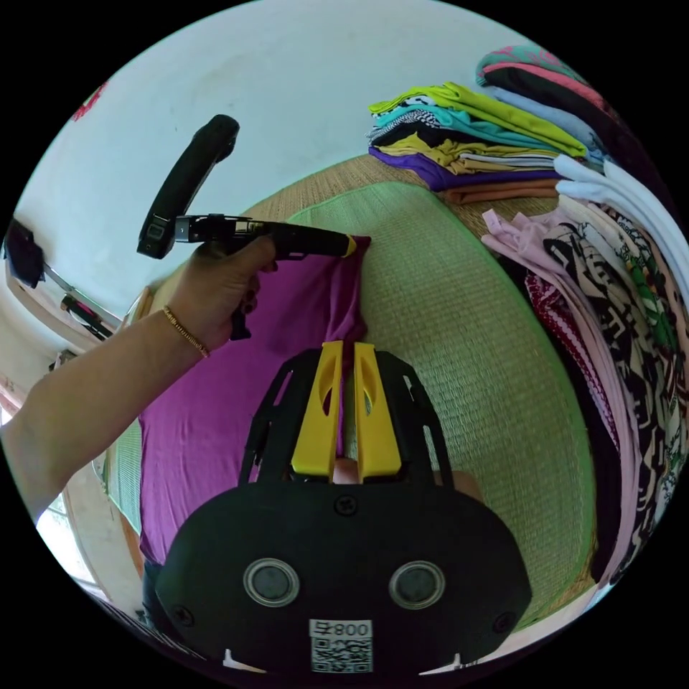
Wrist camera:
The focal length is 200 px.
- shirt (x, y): x=215, y=402
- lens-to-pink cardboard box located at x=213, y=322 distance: No pink cardboard box visible.
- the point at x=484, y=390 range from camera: 18.8 centimetres.
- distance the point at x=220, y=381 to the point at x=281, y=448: 34.8 centimetres.
